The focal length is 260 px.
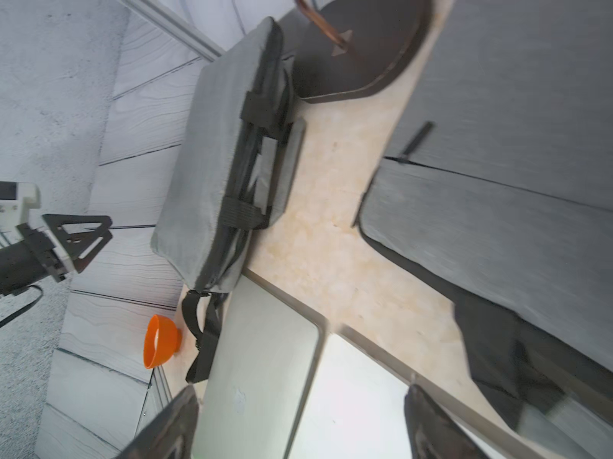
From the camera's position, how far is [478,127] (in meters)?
0.172

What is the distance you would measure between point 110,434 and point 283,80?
88.2cm

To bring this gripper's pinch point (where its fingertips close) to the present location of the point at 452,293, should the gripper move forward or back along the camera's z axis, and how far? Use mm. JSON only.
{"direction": "forward", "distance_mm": 73}

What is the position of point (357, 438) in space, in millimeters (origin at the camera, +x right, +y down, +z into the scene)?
(45, 172, 222)

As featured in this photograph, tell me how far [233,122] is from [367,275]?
0.858 ft

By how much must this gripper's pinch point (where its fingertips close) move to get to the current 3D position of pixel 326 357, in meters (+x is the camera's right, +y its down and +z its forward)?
(0.021, 0.070, 0.169)

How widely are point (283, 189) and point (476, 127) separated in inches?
9.65

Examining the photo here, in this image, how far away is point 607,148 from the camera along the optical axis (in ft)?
0.417

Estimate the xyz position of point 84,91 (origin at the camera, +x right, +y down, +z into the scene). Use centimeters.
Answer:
(-43.0, -24.8, 49.9)

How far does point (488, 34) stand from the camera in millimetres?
181

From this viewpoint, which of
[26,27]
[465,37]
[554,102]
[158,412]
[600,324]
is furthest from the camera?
[158,412]

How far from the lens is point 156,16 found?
1.610ft

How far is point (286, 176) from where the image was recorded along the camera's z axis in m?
0.368

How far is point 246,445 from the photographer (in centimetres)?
32.1

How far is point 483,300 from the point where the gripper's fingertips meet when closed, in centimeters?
12.2

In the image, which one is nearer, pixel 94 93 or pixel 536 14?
pixel 536 14

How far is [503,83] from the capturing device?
0.167 metres

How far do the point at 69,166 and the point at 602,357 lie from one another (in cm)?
74.1

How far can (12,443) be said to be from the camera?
541 millimetres

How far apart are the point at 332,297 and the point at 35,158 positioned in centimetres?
60.7

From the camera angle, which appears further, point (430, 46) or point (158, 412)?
point (158, 412)

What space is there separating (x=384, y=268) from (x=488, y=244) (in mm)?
105

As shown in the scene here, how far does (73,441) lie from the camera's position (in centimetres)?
60.2

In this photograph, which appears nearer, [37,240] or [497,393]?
[497,393]

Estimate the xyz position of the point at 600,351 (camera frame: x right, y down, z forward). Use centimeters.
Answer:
(12.8, 5.0, 11.3)

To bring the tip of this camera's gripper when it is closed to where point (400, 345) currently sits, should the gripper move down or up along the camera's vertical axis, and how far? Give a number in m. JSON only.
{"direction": "down", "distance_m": 0.040}

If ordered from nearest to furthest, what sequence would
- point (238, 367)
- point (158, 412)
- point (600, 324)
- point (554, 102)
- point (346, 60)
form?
point (600, 324), point (554, 102), point (346, 60), point (238, 367), point (158, 412)
